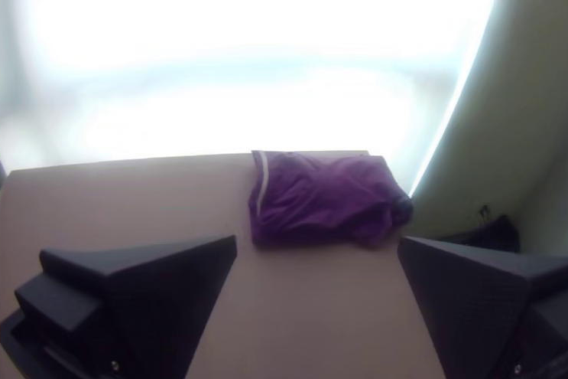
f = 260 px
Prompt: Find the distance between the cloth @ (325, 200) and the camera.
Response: approx. 44.1 cm

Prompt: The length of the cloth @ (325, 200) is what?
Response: approx. 27.6 cm

